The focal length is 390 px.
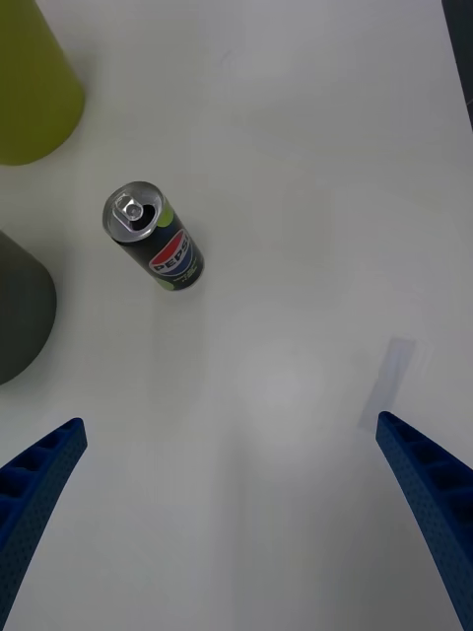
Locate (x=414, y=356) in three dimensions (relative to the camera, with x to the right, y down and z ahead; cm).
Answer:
(14.9, 3.2, 32.1)

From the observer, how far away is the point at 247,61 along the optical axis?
0.451 meters

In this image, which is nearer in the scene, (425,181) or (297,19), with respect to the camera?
(425,181)

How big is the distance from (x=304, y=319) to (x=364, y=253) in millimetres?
83

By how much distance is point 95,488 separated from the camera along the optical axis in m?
0.344

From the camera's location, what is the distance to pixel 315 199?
0.380m

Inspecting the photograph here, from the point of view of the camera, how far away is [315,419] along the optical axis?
0.322m

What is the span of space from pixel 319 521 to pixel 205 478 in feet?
0.320

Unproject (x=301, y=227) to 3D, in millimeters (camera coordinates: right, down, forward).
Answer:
(64, -88, 375)

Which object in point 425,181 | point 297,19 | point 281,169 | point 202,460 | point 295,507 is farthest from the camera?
point 297,19

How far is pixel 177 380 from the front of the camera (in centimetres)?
35.6

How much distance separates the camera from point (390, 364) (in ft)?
1.060

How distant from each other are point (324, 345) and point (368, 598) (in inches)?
7.54

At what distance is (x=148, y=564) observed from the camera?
1.040 ft

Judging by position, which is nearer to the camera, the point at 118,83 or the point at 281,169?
the point at 281,169

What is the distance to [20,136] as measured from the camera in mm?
442

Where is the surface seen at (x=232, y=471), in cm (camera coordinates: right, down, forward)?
(-0.3, 12.9, 32.4)

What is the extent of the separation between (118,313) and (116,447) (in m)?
0.129

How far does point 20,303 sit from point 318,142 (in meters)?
0.333

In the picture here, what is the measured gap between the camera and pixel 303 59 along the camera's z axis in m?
0.435

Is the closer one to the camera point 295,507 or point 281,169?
point 295,507

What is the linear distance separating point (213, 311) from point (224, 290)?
0.074 ft

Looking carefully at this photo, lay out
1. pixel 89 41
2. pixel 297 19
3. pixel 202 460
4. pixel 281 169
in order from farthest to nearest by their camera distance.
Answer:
pixel 89 41 → pixel 297 19 → pixel 281 169 → pixel 202 460
